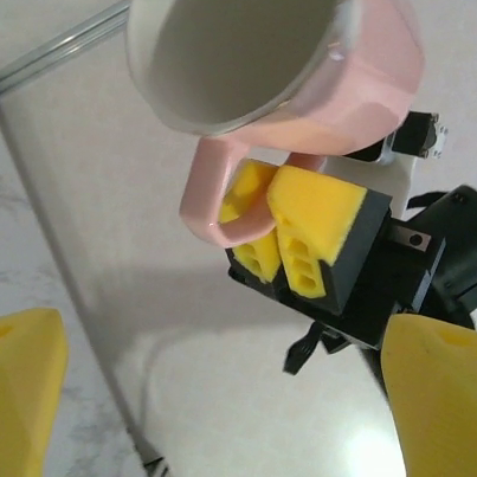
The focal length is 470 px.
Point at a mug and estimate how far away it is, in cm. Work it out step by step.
Pixel: (271, 38)
Endpoints: (144, 98), (403, 7)
Size in the image = √((403 - 144)² + (98 - 7)²) = 275 px
Actual size ≈ 8.7 cm
Depth = focal length · actual size / size in the image = 470 · 8.7 / 275 = 14.9 cm
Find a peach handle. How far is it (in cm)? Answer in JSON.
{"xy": [218, 156], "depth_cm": 15.0}
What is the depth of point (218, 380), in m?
0.771
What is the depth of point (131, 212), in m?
0.817
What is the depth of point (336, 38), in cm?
11.9
